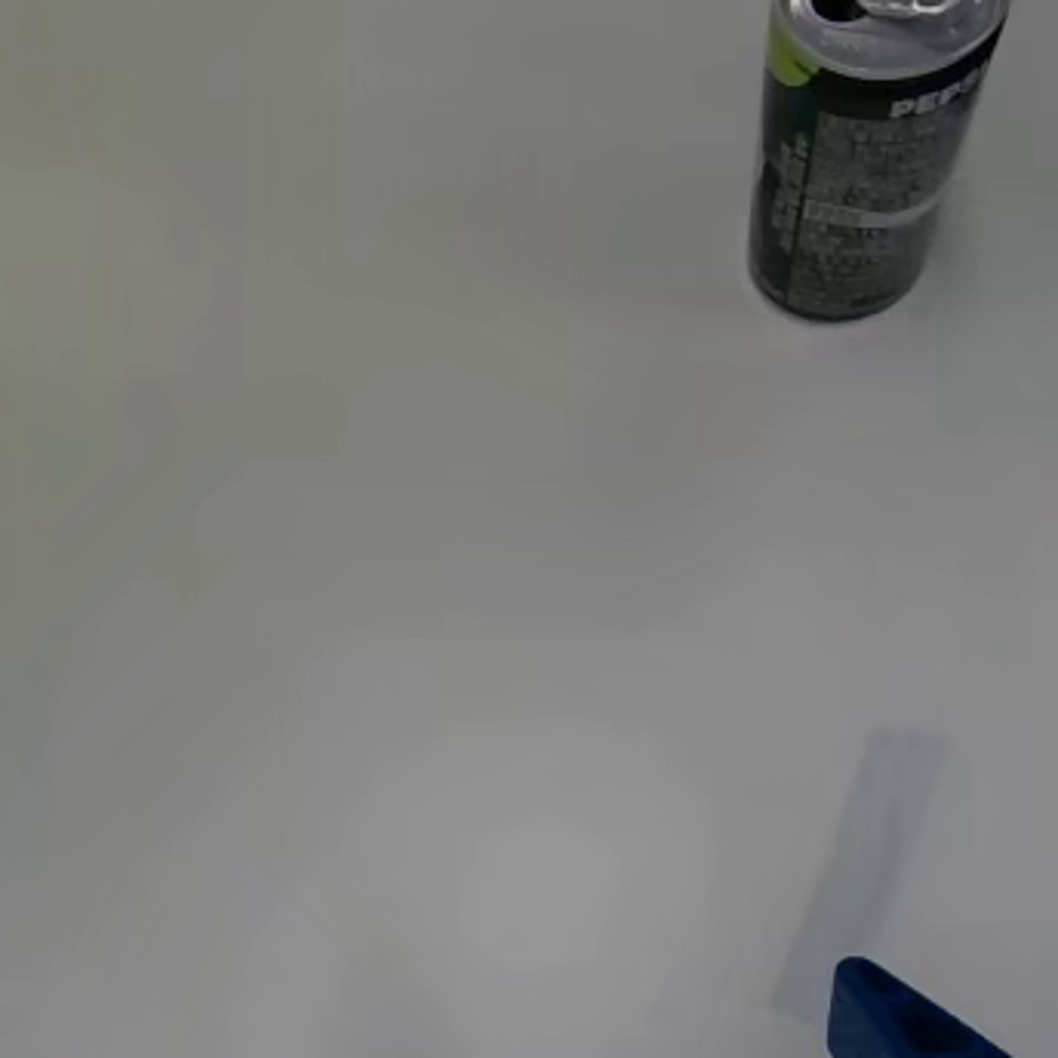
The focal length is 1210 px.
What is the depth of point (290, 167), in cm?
42.4
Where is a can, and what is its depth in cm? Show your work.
Pixel: (884, 38)
Endpoints: (765, 71), (964, 137)
Size in pixels = √((964 - 765)² + (137 - 71)²) = 210 px
True size ≈ 5.1 cm
Depth = focal length × true size / size in pixels = 1210 × 5.1 / 210 = 29.4 cm
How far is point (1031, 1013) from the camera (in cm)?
29.5
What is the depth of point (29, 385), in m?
0.420
